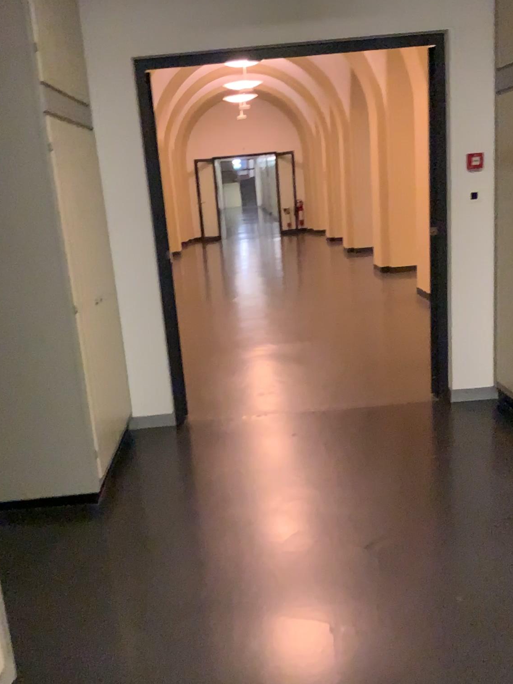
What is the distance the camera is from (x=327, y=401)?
484 cm

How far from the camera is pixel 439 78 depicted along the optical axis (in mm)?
4301

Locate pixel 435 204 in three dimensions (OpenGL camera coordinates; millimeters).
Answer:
(1104, 846, -4495)

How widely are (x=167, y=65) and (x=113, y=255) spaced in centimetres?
113

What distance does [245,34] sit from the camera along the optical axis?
4161mm

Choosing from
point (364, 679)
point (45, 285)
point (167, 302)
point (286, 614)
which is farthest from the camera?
point (167, 302)

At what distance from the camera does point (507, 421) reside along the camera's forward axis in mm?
4303

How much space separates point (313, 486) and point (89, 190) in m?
2.09

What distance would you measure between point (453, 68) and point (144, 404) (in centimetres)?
274

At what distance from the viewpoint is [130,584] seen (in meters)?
2.78

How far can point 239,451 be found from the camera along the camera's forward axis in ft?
13.4

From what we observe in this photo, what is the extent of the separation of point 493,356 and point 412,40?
189cm

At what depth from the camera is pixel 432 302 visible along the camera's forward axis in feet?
15.2

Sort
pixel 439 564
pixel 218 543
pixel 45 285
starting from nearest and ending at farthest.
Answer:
pixel 439 564, pixel 218 543, pixel 45 285

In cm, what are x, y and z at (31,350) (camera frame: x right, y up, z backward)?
(-104, -4, -333)

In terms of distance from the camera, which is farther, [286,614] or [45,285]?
[45,285]

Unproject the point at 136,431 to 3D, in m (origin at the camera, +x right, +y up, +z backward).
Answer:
(-0.75, -0.57, -4.55)

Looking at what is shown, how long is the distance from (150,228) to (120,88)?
2.66 feet

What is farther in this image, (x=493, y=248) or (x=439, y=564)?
(x=493, y=248)

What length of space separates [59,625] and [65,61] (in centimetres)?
270

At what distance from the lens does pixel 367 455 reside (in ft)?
12.8

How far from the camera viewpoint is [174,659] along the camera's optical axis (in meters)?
2.31
